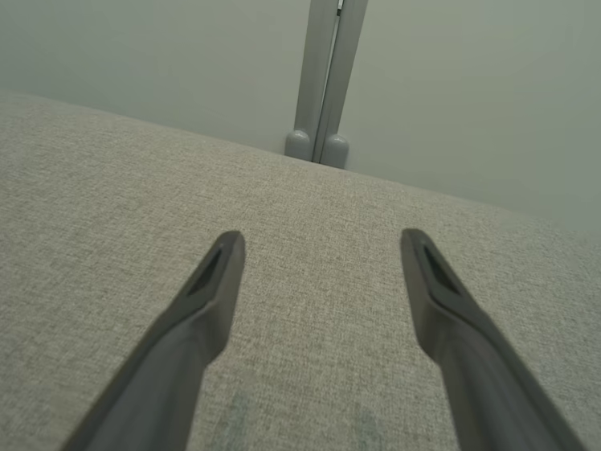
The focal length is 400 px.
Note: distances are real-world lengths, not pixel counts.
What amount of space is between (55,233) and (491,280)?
0.705ft

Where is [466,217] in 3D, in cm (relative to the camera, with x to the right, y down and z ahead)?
(10.8, -0.5, 25.3)

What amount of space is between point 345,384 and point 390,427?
21 millimetres

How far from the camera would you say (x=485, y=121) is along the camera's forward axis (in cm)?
54.5

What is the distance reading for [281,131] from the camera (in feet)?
1.99

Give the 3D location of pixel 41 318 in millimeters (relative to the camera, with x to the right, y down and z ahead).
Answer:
(-96, 35, 147)

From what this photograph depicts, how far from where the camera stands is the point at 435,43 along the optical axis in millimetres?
503

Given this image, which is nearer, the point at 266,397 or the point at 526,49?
the point at 266,397

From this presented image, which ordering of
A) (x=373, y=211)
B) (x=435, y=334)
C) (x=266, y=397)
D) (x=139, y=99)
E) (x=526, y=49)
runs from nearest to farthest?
(x=435, y=334) → (x=266, y=397) → (x=373, y=211) → (x=526, y=49) → (x=139, y=99)

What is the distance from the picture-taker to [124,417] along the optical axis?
0.06 metres

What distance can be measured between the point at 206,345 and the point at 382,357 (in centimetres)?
9.5

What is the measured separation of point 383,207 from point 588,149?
0.46 meters

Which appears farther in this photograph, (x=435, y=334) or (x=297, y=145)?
(x=297, y=145)

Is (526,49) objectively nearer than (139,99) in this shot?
Yes

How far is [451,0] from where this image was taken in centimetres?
47.4

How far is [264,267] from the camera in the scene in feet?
0.61

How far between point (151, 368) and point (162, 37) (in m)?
0.59

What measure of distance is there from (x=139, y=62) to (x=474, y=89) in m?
0.47

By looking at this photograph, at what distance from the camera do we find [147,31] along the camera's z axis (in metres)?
0.56

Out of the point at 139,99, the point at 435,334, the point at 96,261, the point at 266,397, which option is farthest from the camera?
the point at 139,99

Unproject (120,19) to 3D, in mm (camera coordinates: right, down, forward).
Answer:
(-248, -284, 558)

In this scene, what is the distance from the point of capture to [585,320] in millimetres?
191

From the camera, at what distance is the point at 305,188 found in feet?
0.83
